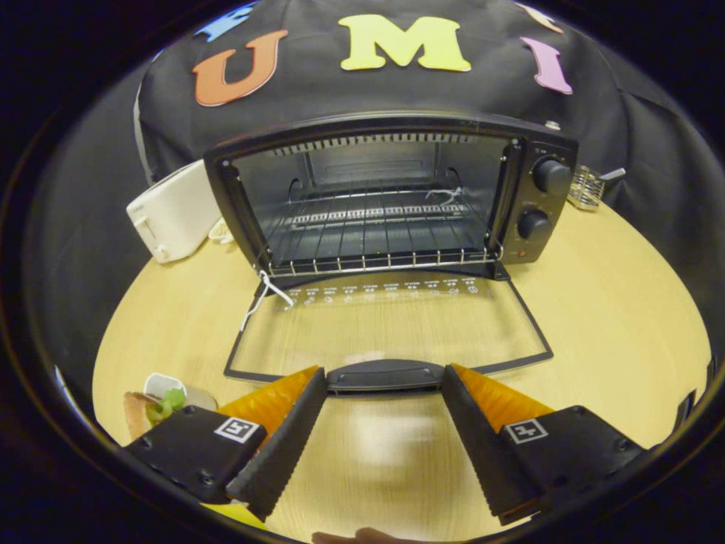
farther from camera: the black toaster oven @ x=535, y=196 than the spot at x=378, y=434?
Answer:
yep
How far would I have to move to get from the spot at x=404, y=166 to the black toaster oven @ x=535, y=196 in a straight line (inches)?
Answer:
Roughly 10.8 inches.
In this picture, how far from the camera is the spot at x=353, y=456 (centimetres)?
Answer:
Maybe 13.4 centimetres.
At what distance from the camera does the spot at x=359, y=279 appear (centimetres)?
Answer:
I'd estimate 28.5 centimetres.
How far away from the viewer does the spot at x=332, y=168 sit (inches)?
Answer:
15.8 inches from the camera.
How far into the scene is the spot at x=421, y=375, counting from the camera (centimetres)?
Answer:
14.2 centimetres.
